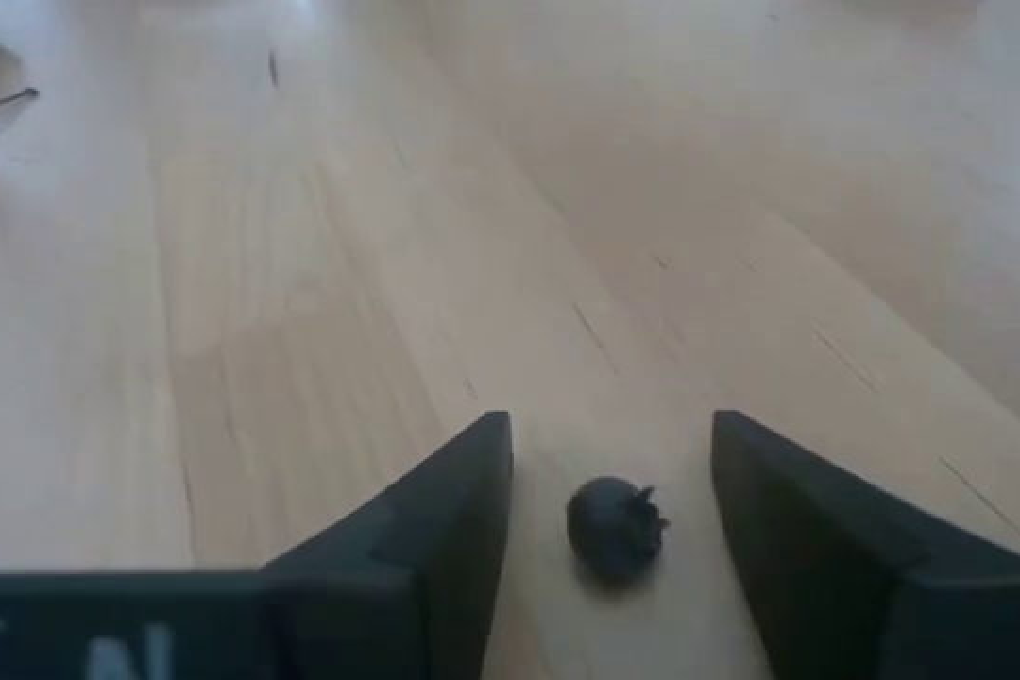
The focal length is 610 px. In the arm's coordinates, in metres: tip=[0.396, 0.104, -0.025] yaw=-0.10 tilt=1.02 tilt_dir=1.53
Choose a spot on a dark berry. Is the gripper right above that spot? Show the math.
Dark berry: at (614, 526)
Spot straight below the gripper: (627, 445)
Error right in the picture: about -0.003 m
Error up in the picture: about -0.016 m
Picture right, in the arm's axes = (cos(yaw), sin(yaw)) = (cos(-0.10), sin(-0.10)) = (0.995, -0.100)
Picture up, in the arm's axes = (-sin(yaw), cos(yaw)) = (0.100, 0.995)
Move = error right * picture right + error up * picture up = -0.003 * (0.995, -0.100) + (-0.016) * (0.100, 0.995) = (-0.005, -0.016) m
New position = tip + move = (0.396, 0.104) + (-0.005, -0.016) = (0.391, 0.088) m
Distance to move = sqrt((-0.005)^2 + (-0.016)^2) = 0.017 m
Lined up (within 0.02 m)? 0.017 < 0.02, so yes
